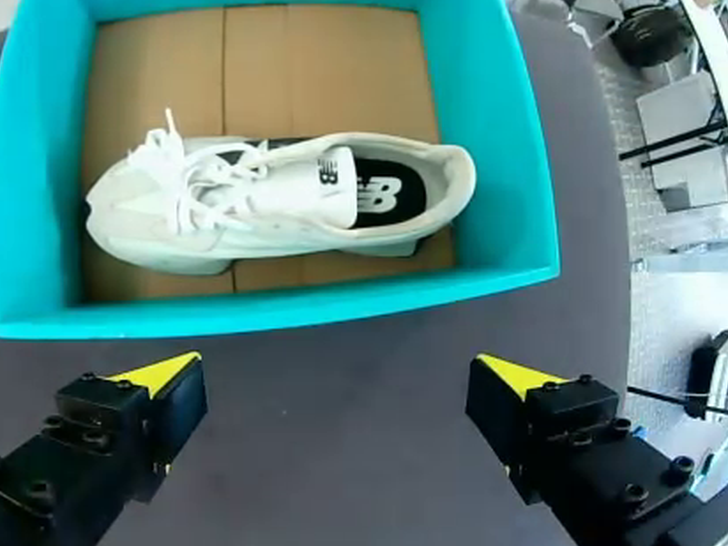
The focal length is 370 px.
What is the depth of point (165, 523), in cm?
27.0
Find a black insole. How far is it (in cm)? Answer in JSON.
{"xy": [391, 189], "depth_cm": 27.5}
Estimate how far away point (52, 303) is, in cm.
21.4
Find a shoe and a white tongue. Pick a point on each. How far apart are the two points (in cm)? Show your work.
Shoe: pixel (191, 205), depth ≈ 22.2 cm
White tongue: pixel (317, 189), depth ≈ 22.5 cm
Difference in the image plane ≈ 8.0 cm
Depth difference = 22.5 - 22.2 = 0.3 cm
Straight-line distance = √(difference in the image plane² + depth difference²) = √(8.0² + 0.3²) = 8.0 cm
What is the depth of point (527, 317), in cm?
36.9
